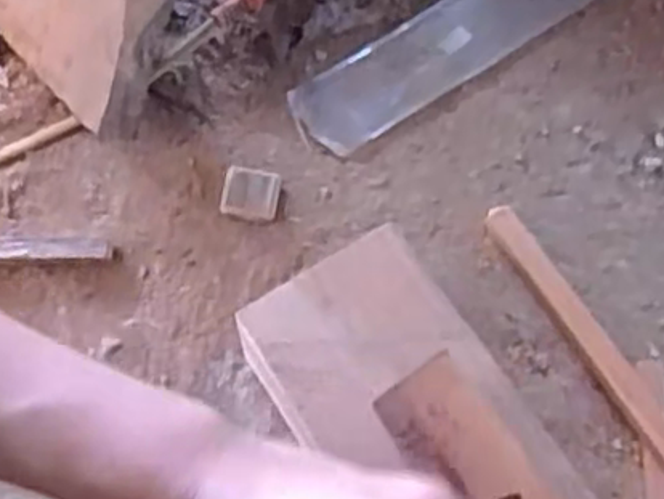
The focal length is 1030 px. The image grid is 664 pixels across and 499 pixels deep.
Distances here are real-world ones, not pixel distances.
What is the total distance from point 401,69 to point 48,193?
0.23 meters

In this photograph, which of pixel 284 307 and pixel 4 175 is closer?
pixel 284 307

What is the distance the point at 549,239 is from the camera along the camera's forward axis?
0.62m

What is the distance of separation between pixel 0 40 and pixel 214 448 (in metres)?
0.42

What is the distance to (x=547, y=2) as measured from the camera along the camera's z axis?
670mm

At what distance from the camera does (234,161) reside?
0.63 m

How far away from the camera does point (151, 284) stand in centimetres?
60.3

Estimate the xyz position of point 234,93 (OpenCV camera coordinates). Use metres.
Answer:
(-0.062, -0.099, 0.649)

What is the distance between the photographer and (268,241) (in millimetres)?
611

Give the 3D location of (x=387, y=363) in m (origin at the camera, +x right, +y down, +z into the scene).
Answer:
(0.027, 0.055, 0.507)

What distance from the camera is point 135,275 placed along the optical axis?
60.5cm

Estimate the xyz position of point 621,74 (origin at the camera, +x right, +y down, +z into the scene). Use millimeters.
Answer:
(181, -110, 652)

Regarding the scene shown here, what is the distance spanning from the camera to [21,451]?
306 millimetres

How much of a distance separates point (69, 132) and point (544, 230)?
296mm

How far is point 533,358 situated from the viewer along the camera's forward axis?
0.59 metres

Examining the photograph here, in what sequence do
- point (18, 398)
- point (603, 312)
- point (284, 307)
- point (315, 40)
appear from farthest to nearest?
point (315, 40), point (603, 312), point (284, 307), point (18, 398)

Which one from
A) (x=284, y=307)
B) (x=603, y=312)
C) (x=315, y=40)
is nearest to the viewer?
(x=284, y=307)

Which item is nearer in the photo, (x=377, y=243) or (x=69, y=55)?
(x=377, y=243)

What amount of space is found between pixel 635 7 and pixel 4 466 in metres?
0.51

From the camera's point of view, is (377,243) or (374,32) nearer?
(377,243)

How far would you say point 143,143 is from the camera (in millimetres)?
632

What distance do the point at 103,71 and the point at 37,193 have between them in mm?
89

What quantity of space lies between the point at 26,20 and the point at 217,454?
39.1 centimetres
